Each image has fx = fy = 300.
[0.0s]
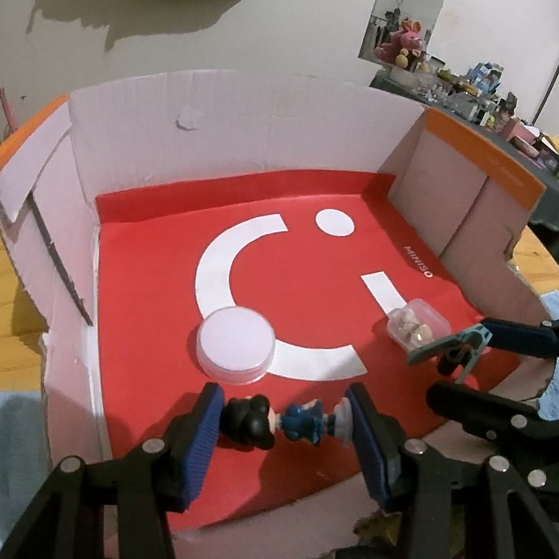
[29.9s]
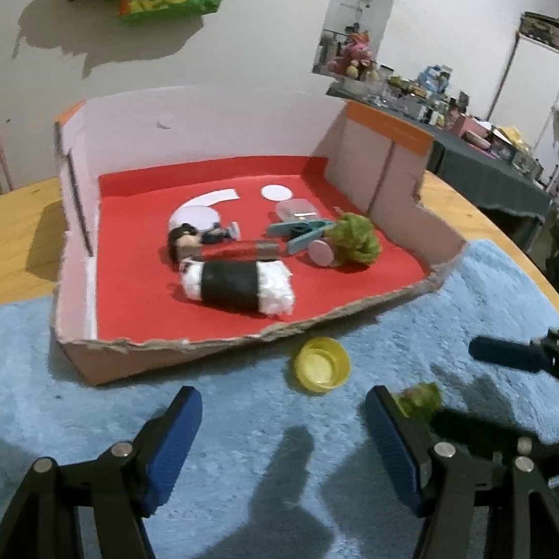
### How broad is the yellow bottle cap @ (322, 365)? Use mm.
Around 34 millimeters.

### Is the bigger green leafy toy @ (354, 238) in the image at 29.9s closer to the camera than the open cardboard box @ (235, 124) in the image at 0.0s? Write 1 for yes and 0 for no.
0

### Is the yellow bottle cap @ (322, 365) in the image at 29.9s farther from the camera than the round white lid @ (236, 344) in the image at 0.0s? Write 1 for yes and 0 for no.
1

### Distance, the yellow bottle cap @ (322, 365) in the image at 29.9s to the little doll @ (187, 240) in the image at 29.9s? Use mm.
Around 123 millimeters.

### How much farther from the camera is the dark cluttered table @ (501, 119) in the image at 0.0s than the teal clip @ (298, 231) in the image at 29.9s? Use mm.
568 millimeters.

